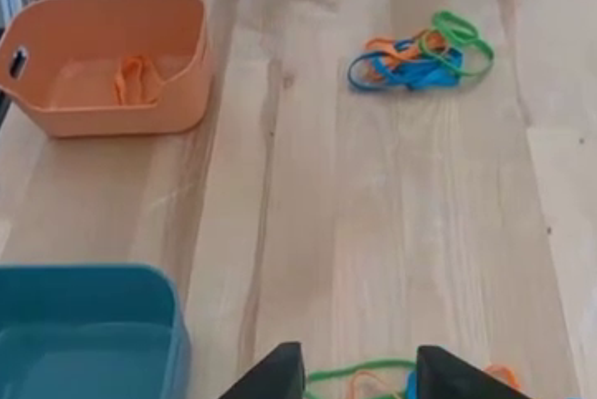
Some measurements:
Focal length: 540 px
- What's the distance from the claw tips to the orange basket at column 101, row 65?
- about 443 millimetres
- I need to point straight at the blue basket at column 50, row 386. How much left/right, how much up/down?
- 169 millimetres left; 121 millimetres down
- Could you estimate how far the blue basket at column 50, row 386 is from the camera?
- about 323 millimetres
